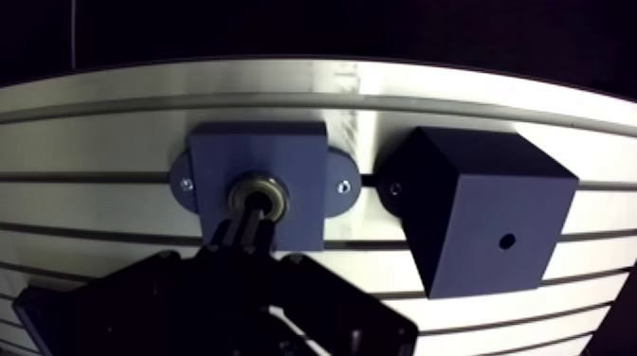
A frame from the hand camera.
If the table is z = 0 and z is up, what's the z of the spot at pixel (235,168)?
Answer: 2.3 cm
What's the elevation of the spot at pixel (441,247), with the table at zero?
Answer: 6.9 cm
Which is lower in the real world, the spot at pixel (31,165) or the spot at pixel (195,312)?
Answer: the spot at pixel (31,165)
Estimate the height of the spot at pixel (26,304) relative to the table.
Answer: 2.8 cm
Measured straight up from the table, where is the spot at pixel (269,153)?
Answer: 2.3 cm
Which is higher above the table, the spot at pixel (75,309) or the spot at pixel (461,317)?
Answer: the spot at pixel (75,309)
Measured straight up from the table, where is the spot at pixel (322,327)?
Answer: 12.6 cm
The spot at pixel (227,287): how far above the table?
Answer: 12.3 cm
